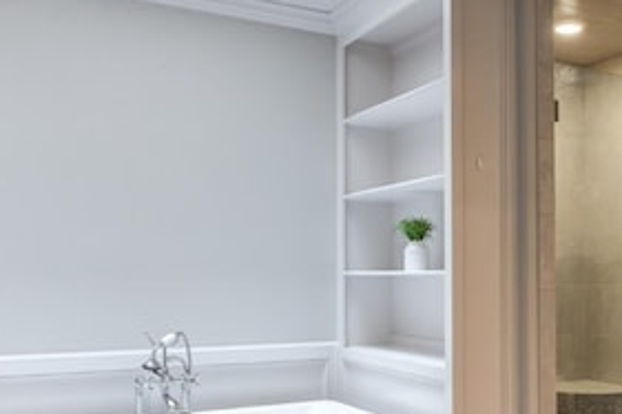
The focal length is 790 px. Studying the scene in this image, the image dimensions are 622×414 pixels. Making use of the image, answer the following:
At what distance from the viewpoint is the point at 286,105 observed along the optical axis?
4012 millimetres

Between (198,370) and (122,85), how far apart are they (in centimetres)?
131

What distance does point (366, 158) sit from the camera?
13.5ft

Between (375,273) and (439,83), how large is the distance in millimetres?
957

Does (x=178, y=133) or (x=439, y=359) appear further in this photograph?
(x=178, y=133)

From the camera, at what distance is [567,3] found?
3333mm

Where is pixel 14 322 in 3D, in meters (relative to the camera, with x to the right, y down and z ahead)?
(-1.18, 0.48, 3.49)

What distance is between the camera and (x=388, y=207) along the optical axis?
13.5ft

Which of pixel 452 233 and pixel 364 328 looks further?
pixel 364 328

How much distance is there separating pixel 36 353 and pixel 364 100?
6.26 ft

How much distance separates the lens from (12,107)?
356 cm

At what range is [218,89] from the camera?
3.88 meters

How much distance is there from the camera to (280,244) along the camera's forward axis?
12.9 ft

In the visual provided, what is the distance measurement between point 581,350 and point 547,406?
35 cm

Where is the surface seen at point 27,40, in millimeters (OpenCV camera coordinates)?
(-1126, -667, 3608)

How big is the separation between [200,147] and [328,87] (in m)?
0.73

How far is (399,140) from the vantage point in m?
4.10

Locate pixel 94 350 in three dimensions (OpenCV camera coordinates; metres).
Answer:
(-0.91, 0.63, 3.59)

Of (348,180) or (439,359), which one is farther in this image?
(348,180)

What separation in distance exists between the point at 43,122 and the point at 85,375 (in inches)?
42.1

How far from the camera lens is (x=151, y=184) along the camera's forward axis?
12.3ft
